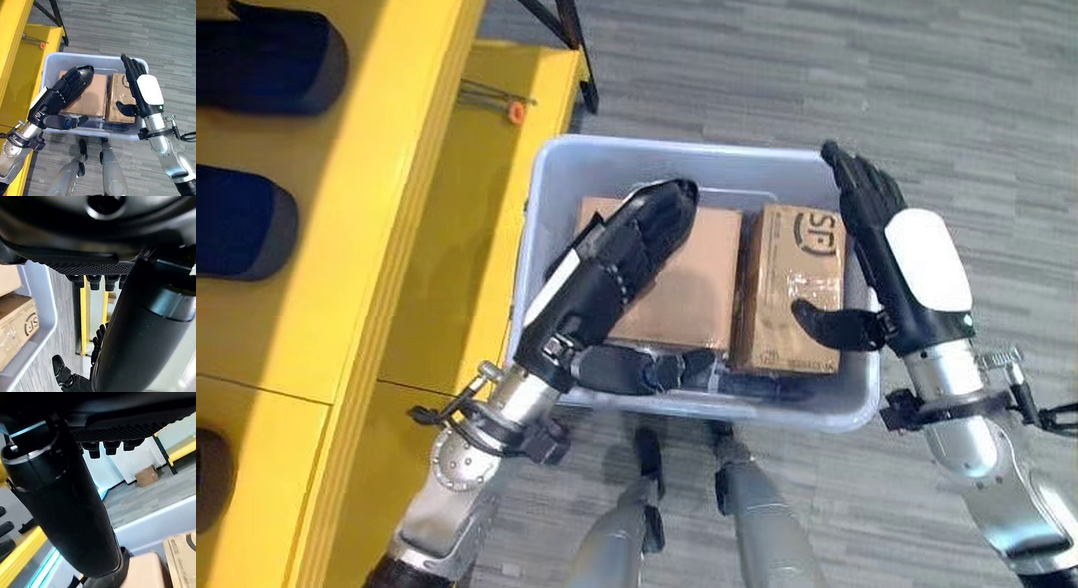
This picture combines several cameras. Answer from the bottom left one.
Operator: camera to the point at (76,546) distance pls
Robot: 7.6 cm
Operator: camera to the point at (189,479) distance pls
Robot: 131.4 cm
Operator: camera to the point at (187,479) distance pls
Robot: 133.8 cm
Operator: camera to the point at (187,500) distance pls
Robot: 37.0 cm
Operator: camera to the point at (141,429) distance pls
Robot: 6.8 cm
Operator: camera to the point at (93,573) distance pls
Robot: 9.0 cm
